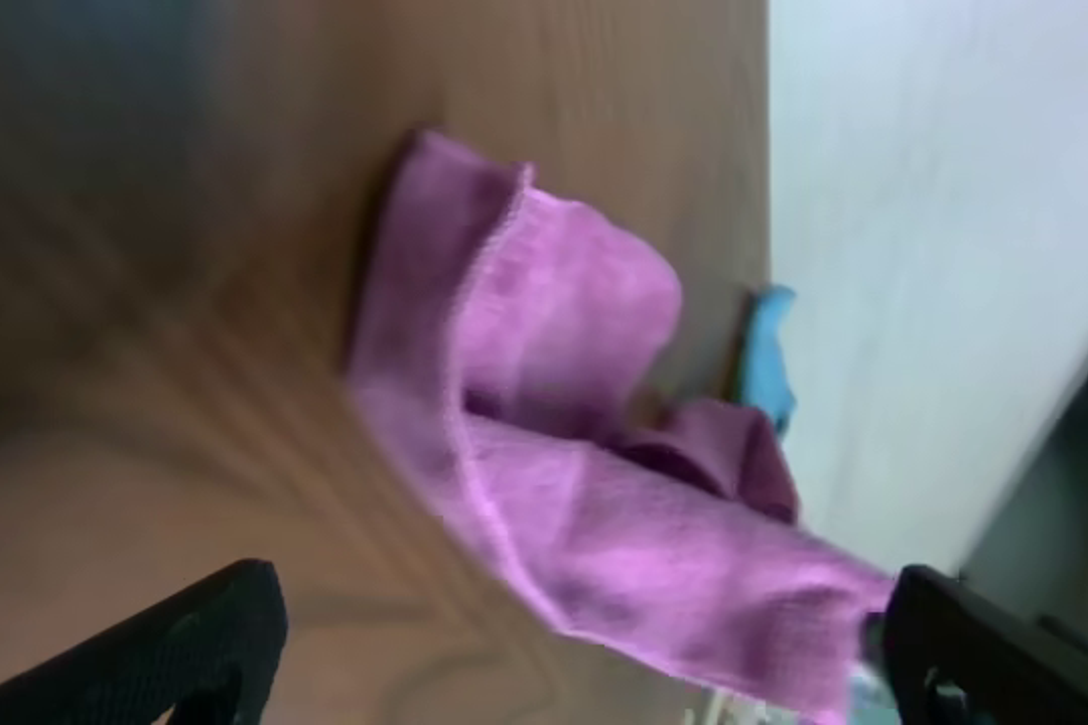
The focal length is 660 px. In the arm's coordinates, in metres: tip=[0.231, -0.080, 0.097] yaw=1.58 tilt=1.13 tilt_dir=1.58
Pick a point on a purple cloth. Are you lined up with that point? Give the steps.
Purple cloth: pixel (627, 524)
Spot straight below the gripper: (103, 418)
Offset right in the picture ≈ 0.115 m
Offset up in the picture ≈ -0.087 m
Picture right, in the arm's axes = (cos(yaw), sin(yaw)) = (cos(1.58), sin(1.58)) = (-0.009, 1.000)
Picture up, in the arm's axes = (-sin(yaw), cos(yaw)) = (-1.000, -0.009)
Move = offset right × picture right + offset up × picture up = 0.115 × (-0.009, 1.000) + (-0.087) × (-1.000, -0.009) = (0.086, 0.116) m
New position = tip + move = (0.231, -0.080) + (0.086, 0.116) = (0.317, 0.036) m
Distance to move = √(0.086² + 0.116²) = 0.144 m
Lined up (within 0.02 m)? 0.144 ≥ 0.02, so no
